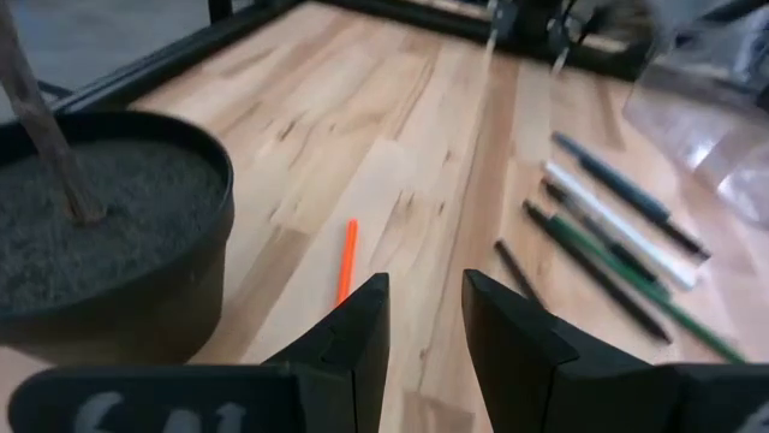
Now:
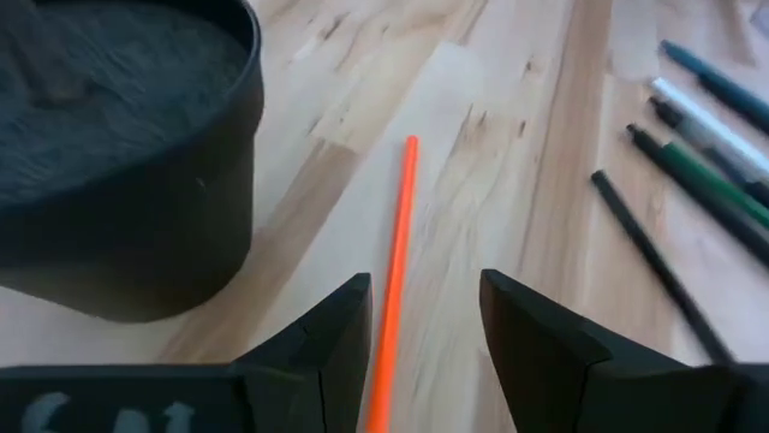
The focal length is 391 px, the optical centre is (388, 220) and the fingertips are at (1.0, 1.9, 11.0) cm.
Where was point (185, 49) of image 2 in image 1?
[178, 177]
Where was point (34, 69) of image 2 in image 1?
[77, 200]
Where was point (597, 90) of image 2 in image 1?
[502, 174]
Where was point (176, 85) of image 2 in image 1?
[172, 205]
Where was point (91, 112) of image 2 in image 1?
[112, 229]
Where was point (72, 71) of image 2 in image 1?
[98, 199]
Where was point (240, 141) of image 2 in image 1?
[220, 244]
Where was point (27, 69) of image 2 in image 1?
[69, 201]
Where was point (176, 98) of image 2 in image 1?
[172, 215]
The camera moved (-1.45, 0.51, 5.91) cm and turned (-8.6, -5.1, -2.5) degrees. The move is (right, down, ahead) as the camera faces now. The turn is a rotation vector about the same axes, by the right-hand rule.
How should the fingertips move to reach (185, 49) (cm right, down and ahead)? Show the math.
Same point in image 1: (178, 177)
Lens distortion: small
With the camera's turn undone = (178, 177) rotated by (8.6, 5.1, 2.5) degrees = (219, 111)
Disparity in y = 111 - 49 = 62 px
Pixels from centre = 111 - 220 = -109 px
Depth = (focal length · move down - pixels from centre · move ahead) / disparity = (391 · 0.51 - (-109) · 5.91) / 62 = (199.41 - (-644.19)) / 62 = 843.6 / 62 = 13.6 cm
Right of the camera = (x - centre x) · depth / focal length = (185 - 388) · 13.6 / 391 = -7.1 cm
Down from the camera = (y - centre y) · depth / focal length = (49 - 220) · 13.6 / 391 = -5.9 cm
From the fingertips = (right, down, depth) - fingertips = (-7.1, -5.9, 13.6) - (1.0, 1.9, 11.0) = (-8.1, -7.8, 2.6) cm
Would the fingertips close on that exact spot? no
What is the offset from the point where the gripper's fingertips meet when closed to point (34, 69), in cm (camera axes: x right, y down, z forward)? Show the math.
Same point in image 1: (77, 200)
Lens distortion: small
With the camera's turn undone = (77, 200) rotated by (8.6, 5.1, 2.5) degrees = (127, 131)
Disparity in x = 127 - 34 = 93 px
Pixels from centre = 127 - 388 = -261 px
Depth = (focal length · move right - pixels from centre · move ahead) / disparity = (391 · (-1.45) - (-261) · 5.91) / 93 = (-566.95 - (-1542.51)) / 93 = 975.56 / 93 = 10.5 cm
Right of the camera = (x - centre x) · depth / focal length = (34 - 388) · 10.5 / 391 = -9.5 cm
Down from the camera = (y - centre y) · depth / focal length = (69 - 220) · 10.5 / 391 = -4.1 cm
From the fingertips = (right, down, depth) - fingertips = (-9.5, -4.1, 10.5) - (1.0, 1.9, 11.0) = (-10.5, -6.0, -0.5) cm
Would the fingertips close on that exact spot? no
